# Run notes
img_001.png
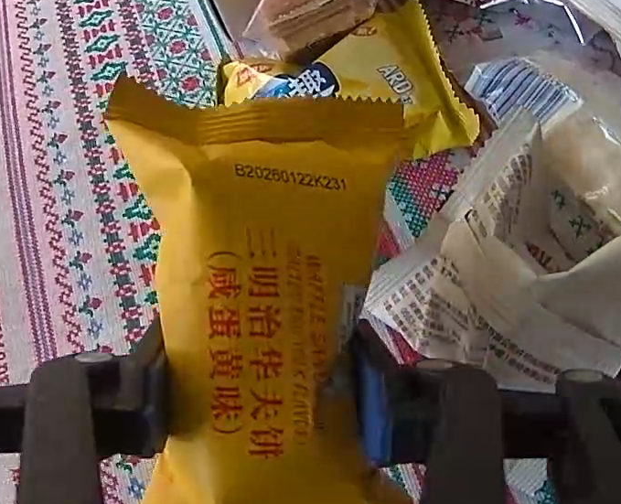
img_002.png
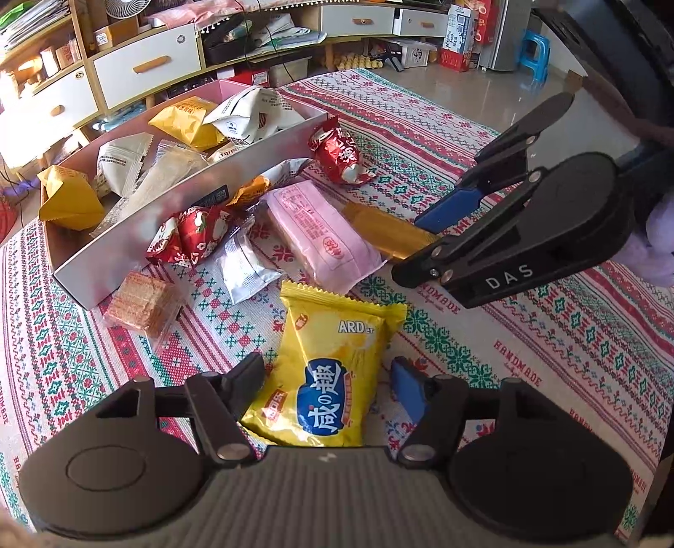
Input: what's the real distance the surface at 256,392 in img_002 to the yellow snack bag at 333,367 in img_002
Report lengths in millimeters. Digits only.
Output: 35
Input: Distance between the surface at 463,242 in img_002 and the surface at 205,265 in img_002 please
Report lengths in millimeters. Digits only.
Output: 160
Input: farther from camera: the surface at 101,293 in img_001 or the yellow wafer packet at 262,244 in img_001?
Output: surface at 101,293 in img_001
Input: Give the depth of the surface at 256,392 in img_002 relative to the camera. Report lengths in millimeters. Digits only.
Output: 126
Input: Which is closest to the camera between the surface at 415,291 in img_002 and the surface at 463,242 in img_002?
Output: surface at 463,242 in img_002
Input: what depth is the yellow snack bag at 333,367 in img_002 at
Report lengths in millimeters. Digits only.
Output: 127
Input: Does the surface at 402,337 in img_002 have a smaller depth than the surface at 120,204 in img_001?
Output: Yes
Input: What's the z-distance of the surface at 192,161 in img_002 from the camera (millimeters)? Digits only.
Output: 252
